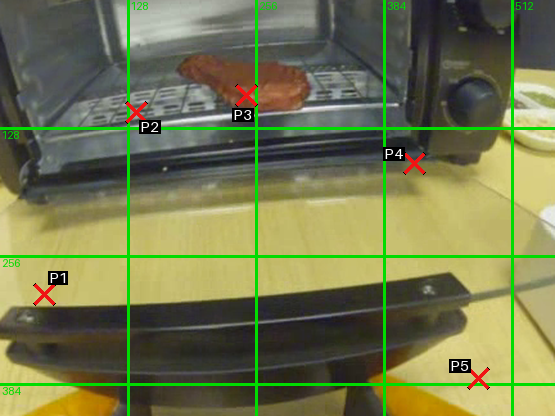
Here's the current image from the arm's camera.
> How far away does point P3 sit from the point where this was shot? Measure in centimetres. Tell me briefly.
Maybe 27.0 centimeters.
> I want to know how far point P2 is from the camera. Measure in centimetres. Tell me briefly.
Close to 30.0 centimeters.
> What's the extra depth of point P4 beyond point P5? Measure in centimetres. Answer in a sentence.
I'd say 14.5 centimeters.
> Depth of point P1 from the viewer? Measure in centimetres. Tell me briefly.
About 20.4 centimeters from the camera.
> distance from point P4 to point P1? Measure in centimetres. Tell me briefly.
roughly 27.0 centimeters
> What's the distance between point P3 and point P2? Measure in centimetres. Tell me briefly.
Somewhere around 9.2 centimeters.
